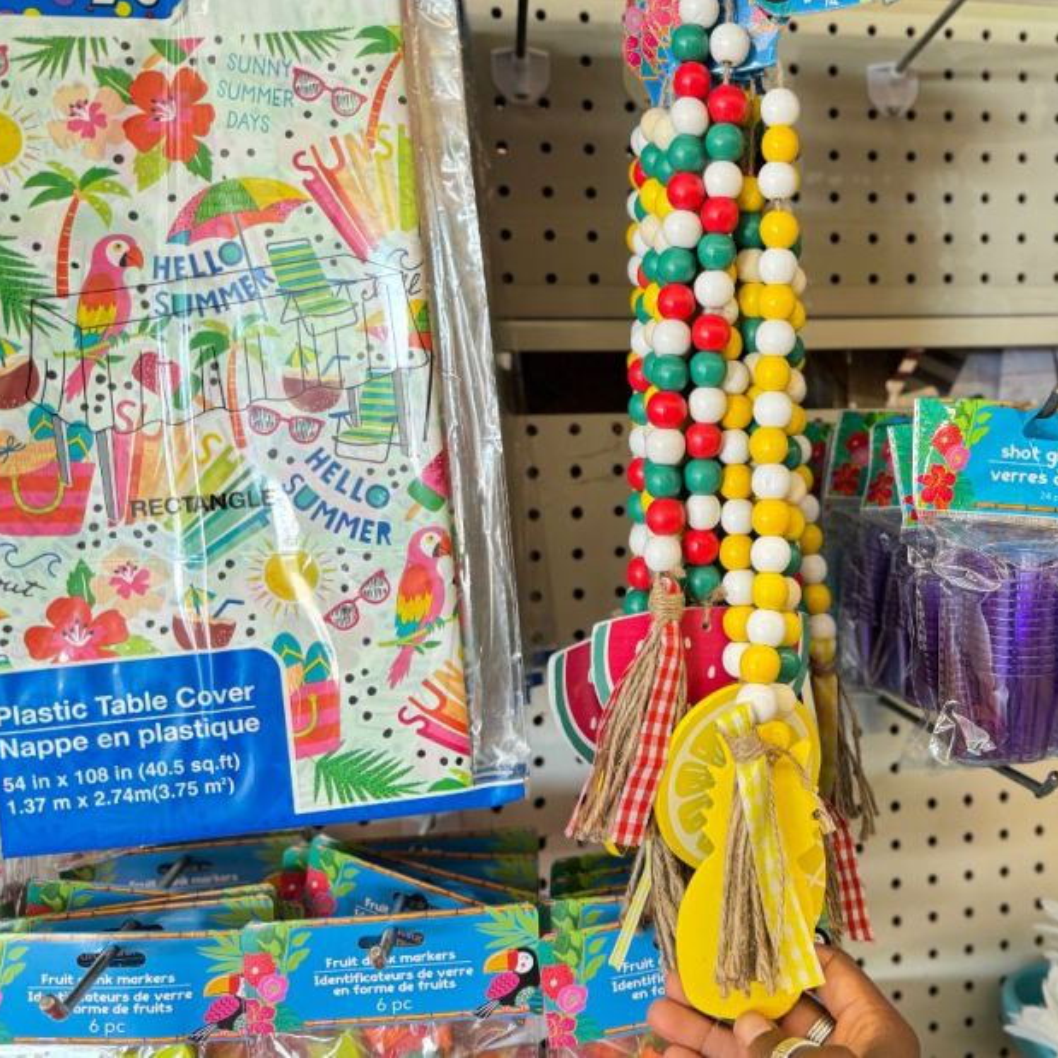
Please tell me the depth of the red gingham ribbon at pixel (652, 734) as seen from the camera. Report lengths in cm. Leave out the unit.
68.2
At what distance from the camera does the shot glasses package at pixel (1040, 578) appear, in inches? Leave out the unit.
29.6
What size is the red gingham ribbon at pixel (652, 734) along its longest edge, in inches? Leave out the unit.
4.7
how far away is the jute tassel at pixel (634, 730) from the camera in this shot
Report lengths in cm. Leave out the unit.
68.5
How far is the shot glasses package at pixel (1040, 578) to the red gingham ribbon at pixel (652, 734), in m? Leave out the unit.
0.212
